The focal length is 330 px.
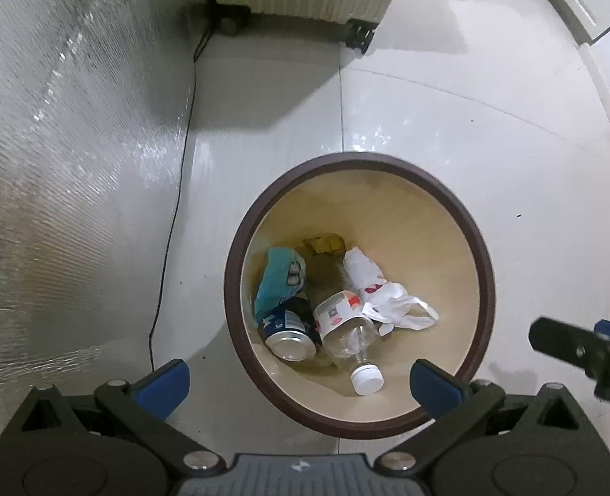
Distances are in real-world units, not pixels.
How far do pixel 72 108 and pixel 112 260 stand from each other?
0.510 ft

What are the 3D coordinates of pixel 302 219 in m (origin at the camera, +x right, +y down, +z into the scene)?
(-0.002, -0.030, 0.361)

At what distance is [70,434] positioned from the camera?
5.4 cm

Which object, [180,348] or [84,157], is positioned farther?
[180,348]

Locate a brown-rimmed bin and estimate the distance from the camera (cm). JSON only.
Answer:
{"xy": [486, 267], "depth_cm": 28.6}

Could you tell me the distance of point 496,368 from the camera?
54.0 centimetres

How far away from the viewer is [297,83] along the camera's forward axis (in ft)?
1.960

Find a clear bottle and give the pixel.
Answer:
(352,332)

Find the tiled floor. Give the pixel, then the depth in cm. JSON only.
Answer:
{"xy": [457, 128], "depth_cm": 64.2}

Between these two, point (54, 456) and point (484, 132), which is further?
point (484, 132)

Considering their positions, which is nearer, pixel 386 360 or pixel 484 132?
pixel 386 360

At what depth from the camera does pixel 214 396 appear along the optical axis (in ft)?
1.501

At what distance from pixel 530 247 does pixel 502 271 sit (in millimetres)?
113

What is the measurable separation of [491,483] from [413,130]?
66.5cm

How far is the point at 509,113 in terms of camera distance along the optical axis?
0.693m

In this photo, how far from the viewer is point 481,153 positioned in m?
0.639

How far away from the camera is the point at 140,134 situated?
31.9 centimetres

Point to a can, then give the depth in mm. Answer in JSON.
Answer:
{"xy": [289, 332], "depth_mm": 404}

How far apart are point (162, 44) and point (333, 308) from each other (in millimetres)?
396

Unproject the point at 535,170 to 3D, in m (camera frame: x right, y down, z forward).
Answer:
(0.566, -0.208, 0.666)

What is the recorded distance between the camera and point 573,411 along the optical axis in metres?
0.063
